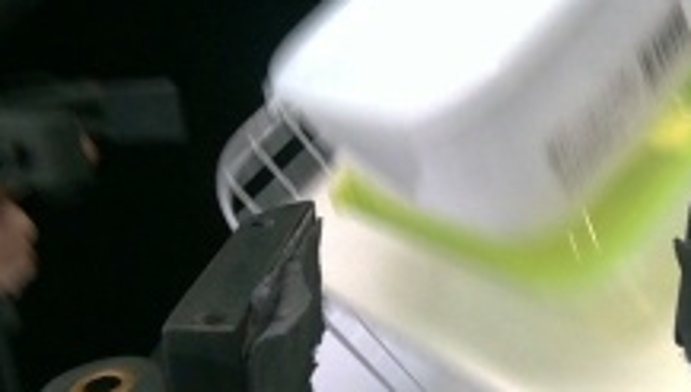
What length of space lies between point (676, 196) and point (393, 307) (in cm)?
13.8

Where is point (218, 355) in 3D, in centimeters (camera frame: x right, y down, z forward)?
(-1.3, 1.7, 7.4)

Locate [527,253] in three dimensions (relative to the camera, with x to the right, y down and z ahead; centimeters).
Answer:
(5.7, 1.8, 21.2)

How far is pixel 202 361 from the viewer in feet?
0.243

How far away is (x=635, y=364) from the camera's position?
0.685ft

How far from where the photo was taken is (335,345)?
0.641m

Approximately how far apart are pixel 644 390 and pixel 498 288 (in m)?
0.078

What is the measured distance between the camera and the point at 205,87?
1221mm

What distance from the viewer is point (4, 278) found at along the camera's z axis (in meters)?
0.349

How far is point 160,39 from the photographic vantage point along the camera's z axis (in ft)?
3.843

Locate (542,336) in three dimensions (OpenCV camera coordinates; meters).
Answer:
(0.071, 0.050, 0.240)

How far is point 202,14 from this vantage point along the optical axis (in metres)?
1.196

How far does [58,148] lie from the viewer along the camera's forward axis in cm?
28.2

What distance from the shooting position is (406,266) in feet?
1.031
